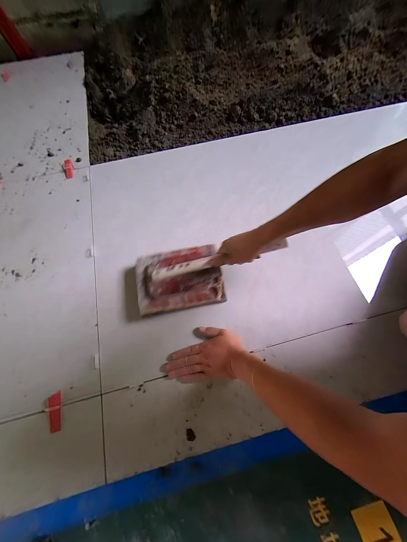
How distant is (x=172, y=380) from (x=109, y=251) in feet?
1.27

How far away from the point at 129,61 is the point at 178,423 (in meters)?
1.46

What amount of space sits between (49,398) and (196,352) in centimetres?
34.1

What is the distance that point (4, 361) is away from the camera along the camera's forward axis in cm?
46.6

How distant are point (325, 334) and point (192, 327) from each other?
0.33 m

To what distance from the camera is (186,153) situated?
75.3 centimetres

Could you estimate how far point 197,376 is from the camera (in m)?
0.45

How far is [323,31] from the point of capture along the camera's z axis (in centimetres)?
105.3

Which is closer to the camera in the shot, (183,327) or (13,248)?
(183,327)

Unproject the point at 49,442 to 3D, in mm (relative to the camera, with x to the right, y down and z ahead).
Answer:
(-327, 365, 420)

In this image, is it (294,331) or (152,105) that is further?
(152,105)

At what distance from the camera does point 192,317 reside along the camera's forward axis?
1.687 ft

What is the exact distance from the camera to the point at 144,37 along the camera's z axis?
1089 mm

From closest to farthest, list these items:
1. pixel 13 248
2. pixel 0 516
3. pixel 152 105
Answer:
pixel 0 516
pixel 13 248
pixel 152 105

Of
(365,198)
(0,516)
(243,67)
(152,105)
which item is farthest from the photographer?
(243,67)

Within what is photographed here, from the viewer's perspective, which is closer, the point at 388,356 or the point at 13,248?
the point at 388,356

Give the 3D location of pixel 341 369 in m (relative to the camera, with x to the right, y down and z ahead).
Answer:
(0.319, 0.226, 0.454)

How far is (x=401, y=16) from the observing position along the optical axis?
1061 mm

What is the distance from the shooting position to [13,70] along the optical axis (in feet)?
3.04

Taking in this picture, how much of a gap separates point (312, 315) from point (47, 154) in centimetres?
106.1

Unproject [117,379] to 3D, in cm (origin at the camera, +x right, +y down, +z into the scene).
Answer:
(-20.0, 25.3, 45.9)

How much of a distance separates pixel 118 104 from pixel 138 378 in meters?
1.07

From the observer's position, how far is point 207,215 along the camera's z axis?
621 millimetres
